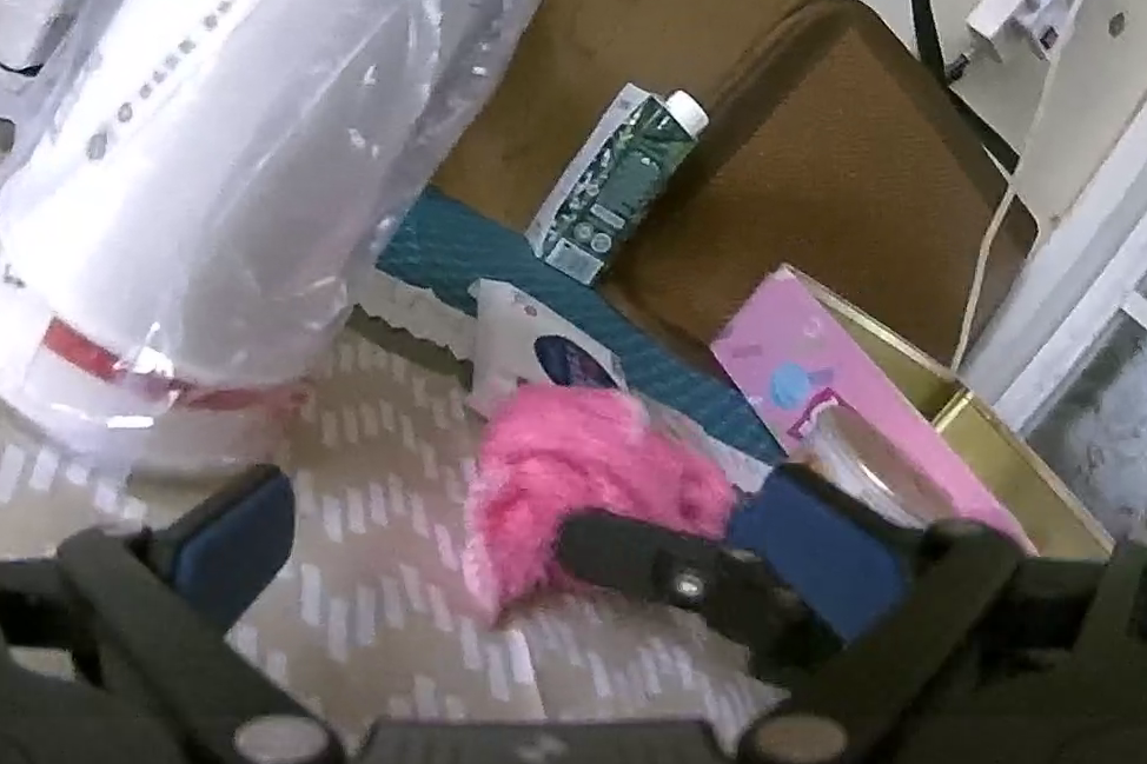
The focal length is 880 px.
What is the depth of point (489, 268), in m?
0.42
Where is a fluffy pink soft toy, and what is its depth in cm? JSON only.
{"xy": [578, 502], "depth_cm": 20.8}
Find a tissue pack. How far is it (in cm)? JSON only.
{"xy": [543, 360], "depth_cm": 32.4}
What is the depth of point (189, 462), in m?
0.17
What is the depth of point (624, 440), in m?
0.22
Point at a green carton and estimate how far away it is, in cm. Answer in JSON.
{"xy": [625, 184], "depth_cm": 51.0}
